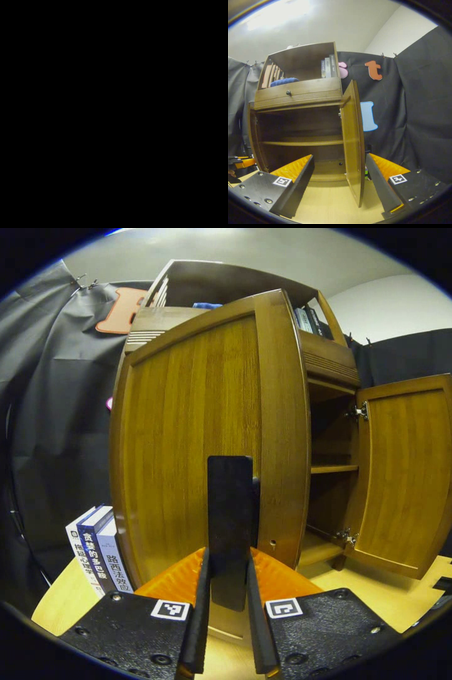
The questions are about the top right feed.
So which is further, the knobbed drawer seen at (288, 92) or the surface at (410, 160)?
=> The surface at (410, 160).
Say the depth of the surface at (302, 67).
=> 851 millimeters.
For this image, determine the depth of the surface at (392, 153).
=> 875 millimeters.
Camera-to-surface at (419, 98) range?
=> 730 millimeters.
